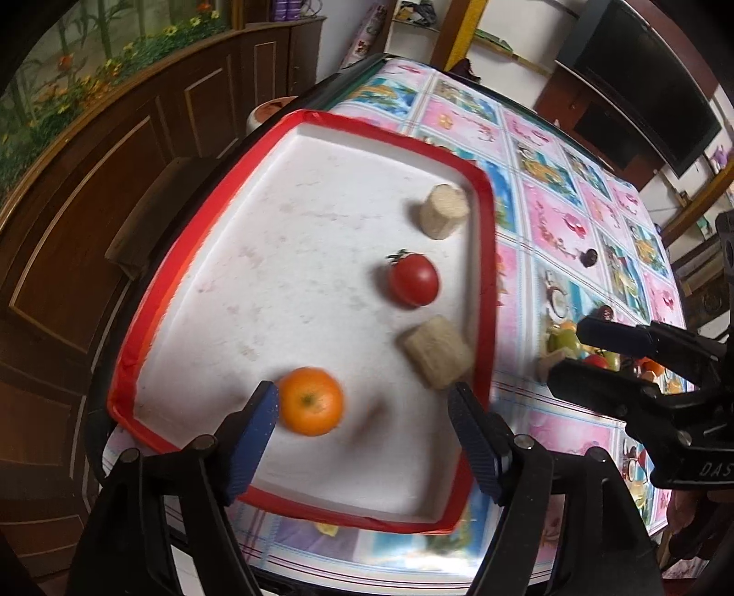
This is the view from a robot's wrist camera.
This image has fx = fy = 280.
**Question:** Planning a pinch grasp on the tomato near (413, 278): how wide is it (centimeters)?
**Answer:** 3.3 cm

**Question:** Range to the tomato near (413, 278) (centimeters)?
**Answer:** 16.5 cm

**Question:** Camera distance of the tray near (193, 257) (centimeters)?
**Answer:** 15.9 cm

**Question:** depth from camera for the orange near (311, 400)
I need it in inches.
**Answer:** 4.7 in

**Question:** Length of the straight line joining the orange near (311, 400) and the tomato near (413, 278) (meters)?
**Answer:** 0.091 m

